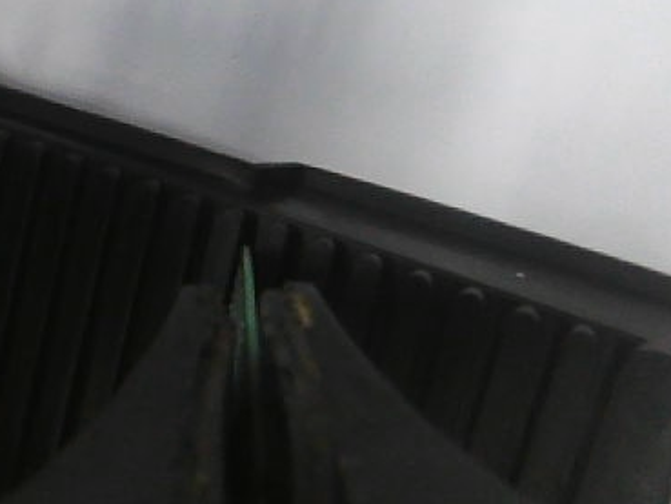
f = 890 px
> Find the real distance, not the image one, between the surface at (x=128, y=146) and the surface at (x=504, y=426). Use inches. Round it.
About 4 inches, straight-line.
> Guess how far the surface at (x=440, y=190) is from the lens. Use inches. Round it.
Depth: 8 inches.
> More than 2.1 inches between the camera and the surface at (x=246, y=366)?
yes
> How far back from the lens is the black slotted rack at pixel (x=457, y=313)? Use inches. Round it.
Roughly 7 inches.
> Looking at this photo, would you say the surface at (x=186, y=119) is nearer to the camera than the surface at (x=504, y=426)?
no
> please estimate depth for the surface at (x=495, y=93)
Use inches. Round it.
It's 8 inches away.
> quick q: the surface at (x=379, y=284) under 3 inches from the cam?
no
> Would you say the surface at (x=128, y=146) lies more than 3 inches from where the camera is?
yes
